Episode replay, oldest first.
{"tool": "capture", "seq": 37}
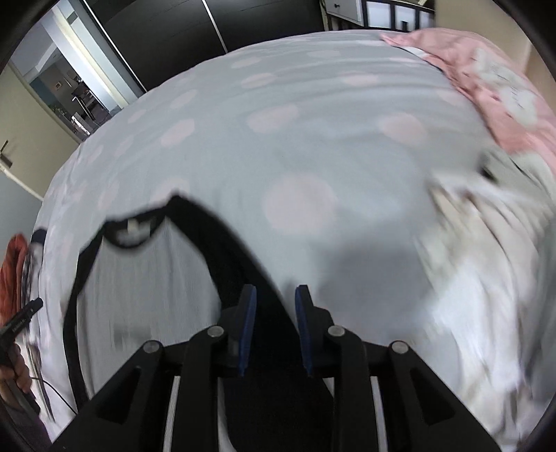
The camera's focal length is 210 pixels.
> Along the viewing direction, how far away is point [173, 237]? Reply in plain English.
I'd say 20.9 cm.
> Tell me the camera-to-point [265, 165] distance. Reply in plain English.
I'd say 21.4 cm.
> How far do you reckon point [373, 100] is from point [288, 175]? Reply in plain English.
Estimated: 16.8 cm.
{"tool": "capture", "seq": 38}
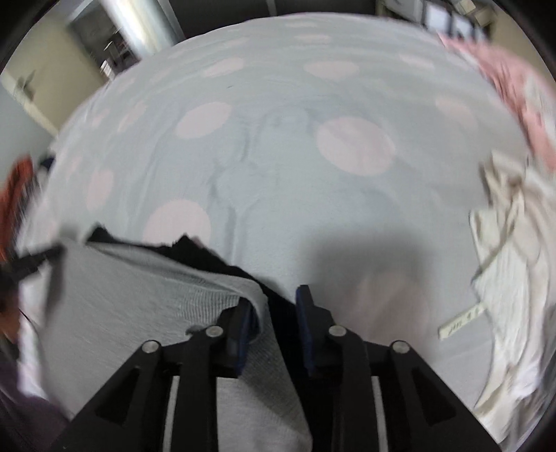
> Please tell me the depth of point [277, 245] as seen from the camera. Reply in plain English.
14.8 cm, roughly.
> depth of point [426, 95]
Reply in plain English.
That's 17.6 cm.
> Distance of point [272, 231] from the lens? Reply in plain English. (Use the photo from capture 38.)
15.2 cm from the camera.
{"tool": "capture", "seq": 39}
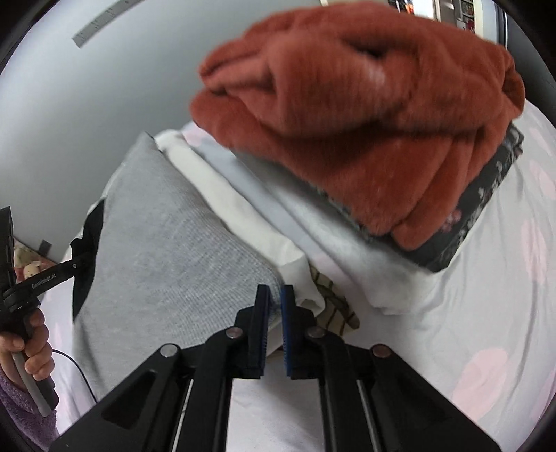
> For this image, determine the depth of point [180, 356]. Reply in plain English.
About 6.4 cm.
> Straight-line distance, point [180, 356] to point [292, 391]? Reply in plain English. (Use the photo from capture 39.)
It comes to 9.7 cm.
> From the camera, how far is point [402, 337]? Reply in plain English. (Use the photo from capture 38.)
Maybe 11.1 cm.
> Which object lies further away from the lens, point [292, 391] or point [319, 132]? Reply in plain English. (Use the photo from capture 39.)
Point [292, 391].
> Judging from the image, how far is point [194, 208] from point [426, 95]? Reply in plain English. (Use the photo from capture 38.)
Just about 30.6 cm.
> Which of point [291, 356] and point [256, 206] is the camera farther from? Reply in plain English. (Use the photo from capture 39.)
Point [256, 206] is further.
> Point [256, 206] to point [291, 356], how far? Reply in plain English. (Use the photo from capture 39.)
About 14.8 cm apart.
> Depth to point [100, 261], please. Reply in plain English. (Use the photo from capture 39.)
Around 16.7 cm.
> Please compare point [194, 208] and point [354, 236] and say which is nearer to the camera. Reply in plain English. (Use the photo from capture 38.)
It's point [354, 236].
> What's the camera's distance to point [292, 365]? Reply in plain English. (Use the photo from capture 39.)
The depth is 6.5 cm.
